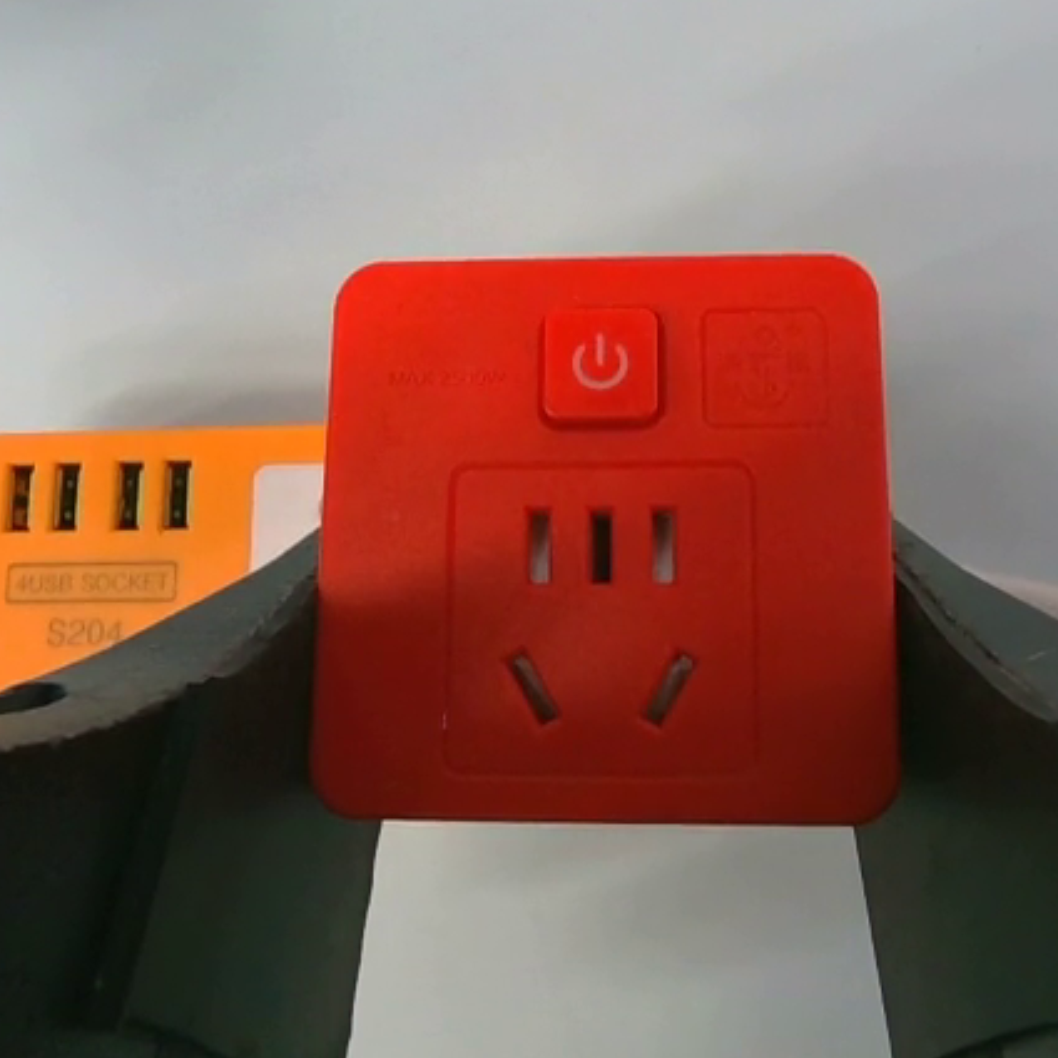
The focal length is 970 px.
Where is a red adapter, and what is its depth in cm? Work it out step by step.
Location: (611, 593)
Edges: (322, 540), (889, 540)
Size in pixels = 889 − 322 = 567 px
Actual size ≈ 6.4 cm
Depth = focal length × actual size / size in pixels = 970 × 6.4 / 567 = 10.9 cm
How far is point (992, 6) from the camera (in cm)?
23.4
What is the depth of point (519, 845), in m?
0.204
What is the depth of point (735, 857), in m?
0.200
